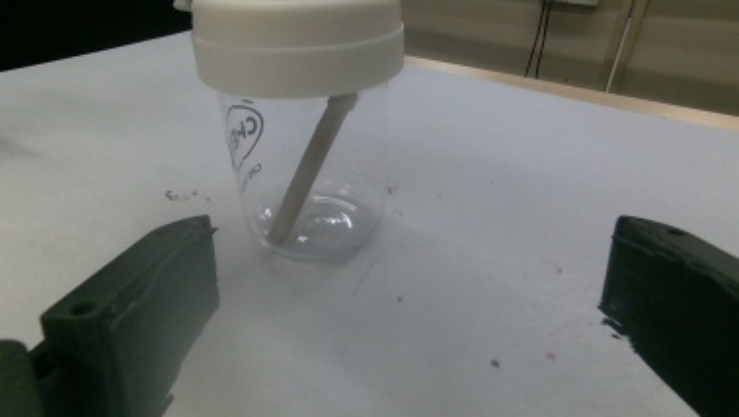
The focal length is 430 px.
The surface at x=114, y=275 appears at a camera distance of 6.7 cm.
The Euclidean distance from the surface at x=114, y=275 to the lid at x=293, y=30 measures 9.5 cm.
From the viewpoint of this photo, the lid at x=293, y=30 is 13.3 cm away.
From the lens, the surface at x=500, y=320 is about 17.6 cm away.
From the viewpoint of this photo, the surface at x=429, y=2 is 149.6 cm away.
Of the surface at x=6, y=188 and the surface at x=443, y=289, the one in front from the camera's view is the surface at x=443, y=289.
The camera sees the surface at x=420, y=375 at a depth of 15.6 cm.
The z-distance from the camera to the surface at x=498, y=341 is 16.7 cm.
